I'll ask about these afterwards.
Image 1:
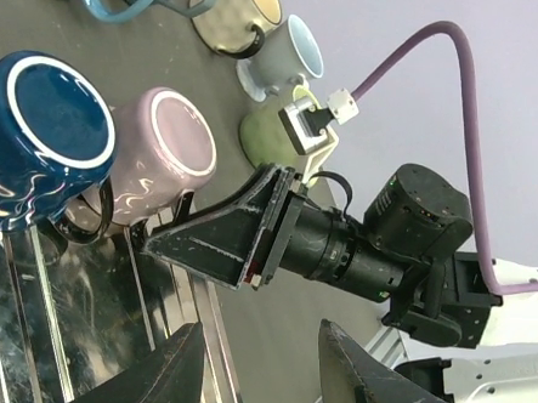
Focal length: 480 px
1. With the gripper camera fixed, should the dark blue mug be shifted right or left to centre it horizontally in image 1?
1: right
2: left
1
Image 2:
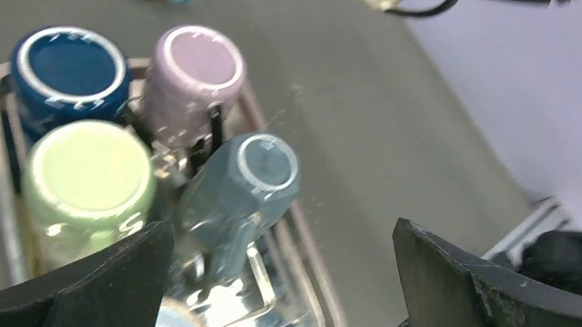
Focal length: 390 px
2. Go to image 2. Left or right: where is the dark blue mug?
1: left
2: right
1
